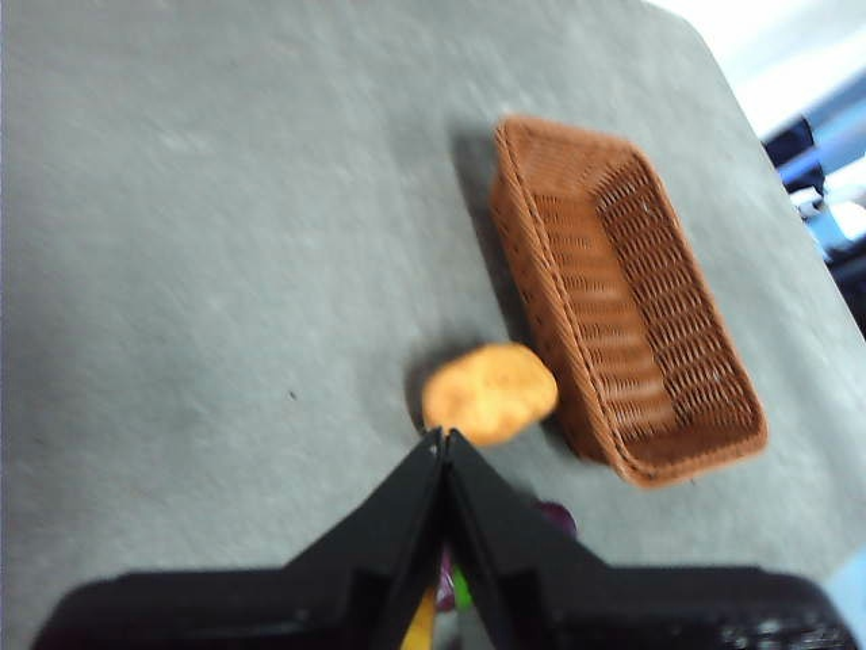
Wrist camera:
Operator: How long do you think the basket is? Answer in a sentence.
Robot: It's about 0.284 m long.
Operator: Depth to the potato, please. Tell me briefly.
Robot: Depth: 0.349 m.
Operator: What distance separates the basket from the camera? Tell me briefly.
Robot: Close to 0.541 m.
